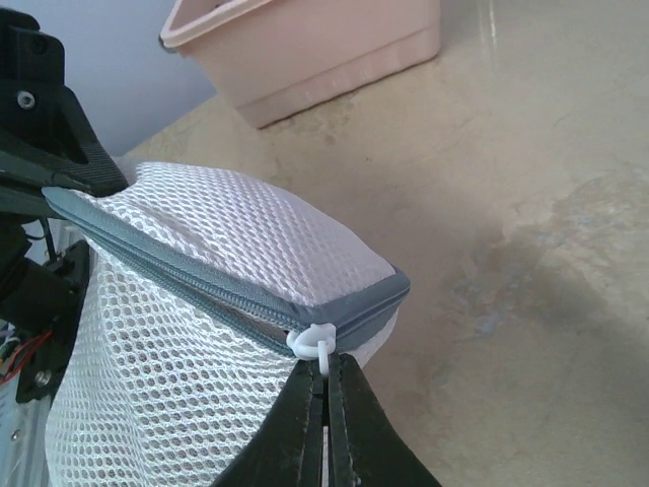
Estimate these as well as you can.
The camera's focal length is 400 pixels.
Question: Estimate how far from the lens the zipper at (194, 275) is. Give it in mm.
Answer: Its depth is about 108mm.

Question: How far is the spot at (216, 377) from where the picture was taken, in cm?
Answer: 12.2cm, roughly.

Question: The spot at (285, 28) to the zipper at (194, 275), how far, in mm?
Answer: Roughly 357mm in a straight line.

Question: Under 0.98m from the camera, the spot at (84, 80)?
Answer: yep

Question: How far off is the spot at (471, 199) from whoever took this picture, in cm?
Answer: The camera is 31.4cm from the spot at (471, 199).

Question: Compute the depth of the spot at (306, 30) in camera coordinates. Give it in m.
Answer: About 0.394m from the camera.

